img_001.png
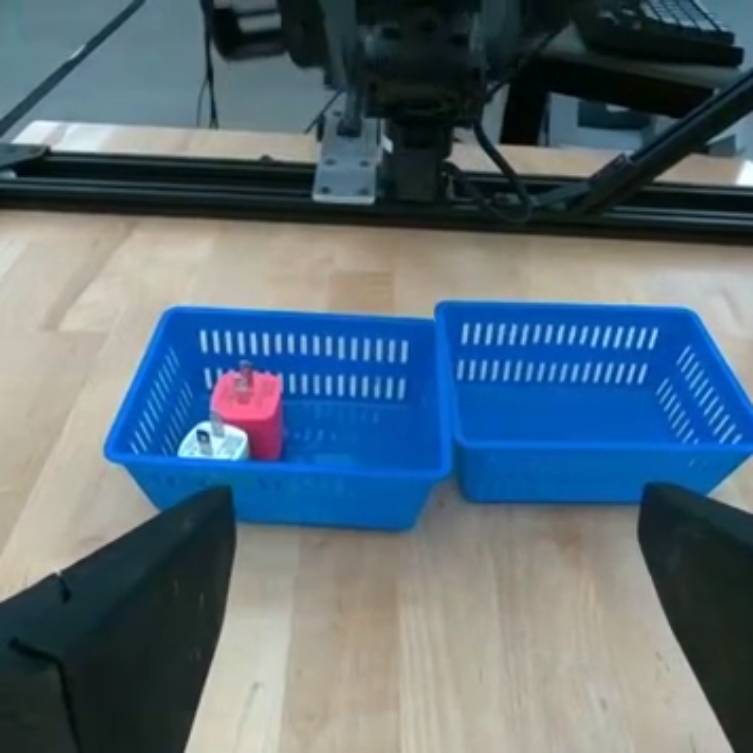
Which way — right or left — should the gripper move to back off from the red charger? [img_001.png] right
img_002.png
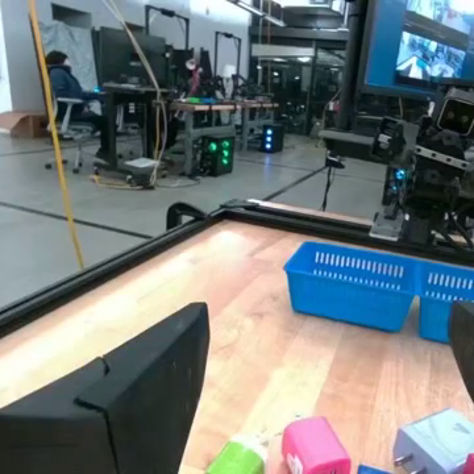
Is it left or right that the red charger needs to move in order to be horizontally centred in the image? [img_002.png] left
